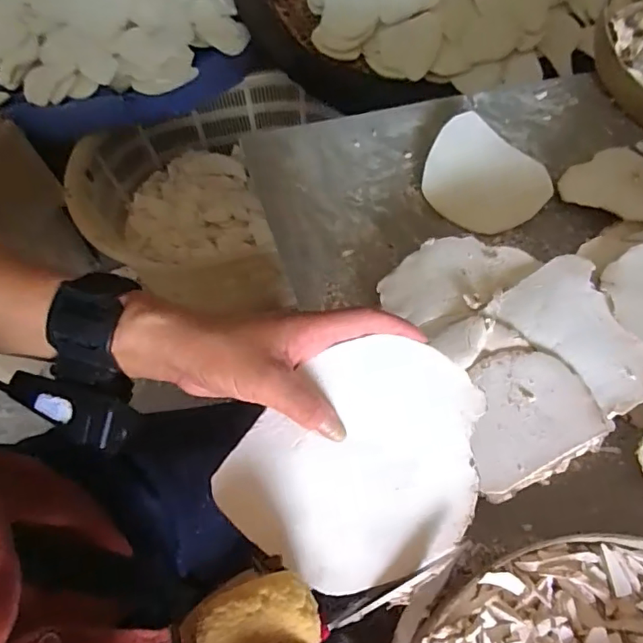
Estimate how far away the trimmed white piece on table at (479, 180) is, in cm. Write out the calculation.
Edge pixels: (433, 142), (532, 219)
Real size ≈ 13.0 cm
Apparent size = √((532 − 433)² + (219 − 142)²) = 125 px
Focal length ≈ 520 px
Distance from the camera = focal length × real size / apparent size = 520 × 13.0 / 125 = 54.1 cm
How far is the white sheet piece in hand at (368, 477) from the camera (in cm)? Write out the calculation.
Edge pixels: (453, 363), (285, 567)
Real size ≈ 16.3 cm
Apparent size = √((453 − 285)² + (567 − 363)²) = 264 px
Distance from the camera = focal length × real size / apparent size = 520 × 16.3 / 264 = 32.1 cm
